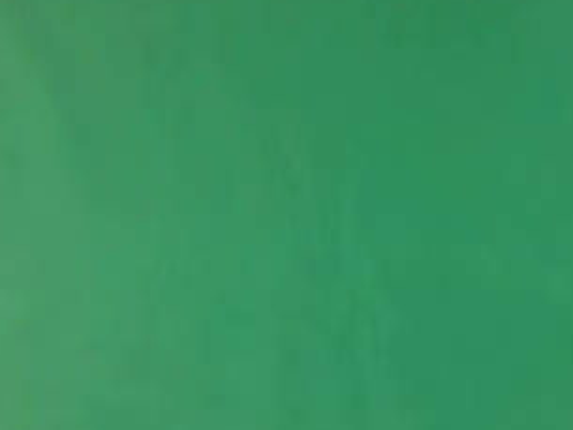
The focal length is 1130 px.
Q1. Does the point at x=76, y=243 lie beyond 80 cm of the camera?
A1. no

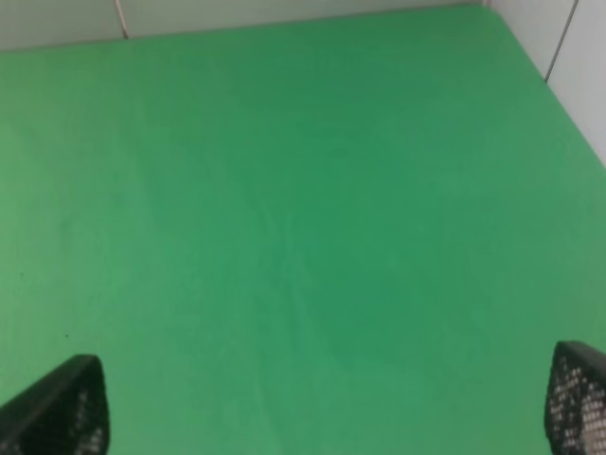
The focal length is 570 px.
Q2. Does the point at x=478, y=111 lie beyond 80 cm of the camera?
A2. no

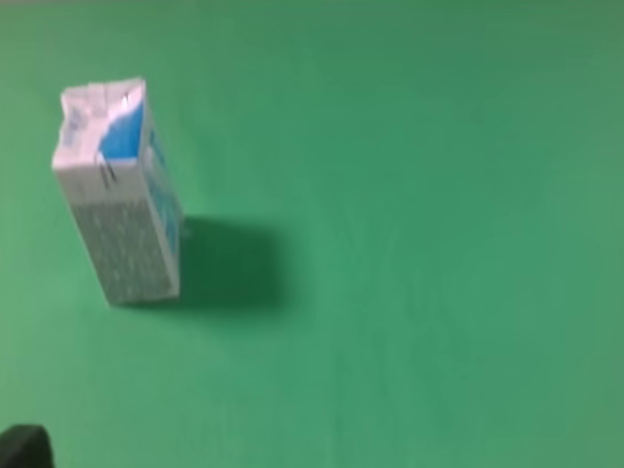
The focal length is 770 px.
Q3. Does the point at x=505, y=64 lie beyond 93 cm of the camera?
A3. no

